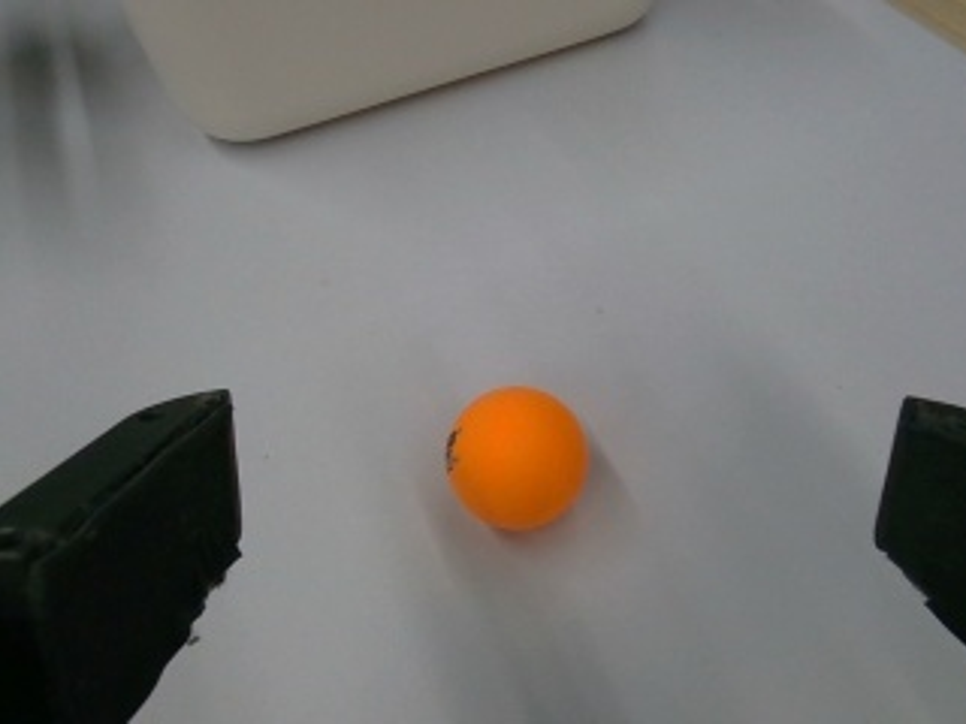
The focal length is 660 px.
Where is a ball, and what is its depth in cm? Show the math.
Pixel: (520, 457)
Opposite edges: (517, 387), (517, 532)
Span in the image = 532 - 387 = 145 px
Physical span: about 3.9 cm
Distance from the camera = focal length * physical span / span in the image = 660 * 3.9 / 145 = 17.8 cm
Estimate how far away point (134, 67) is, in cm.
32.7
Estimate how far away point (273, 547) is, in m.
0.193
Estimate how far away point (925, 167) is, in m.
0.267
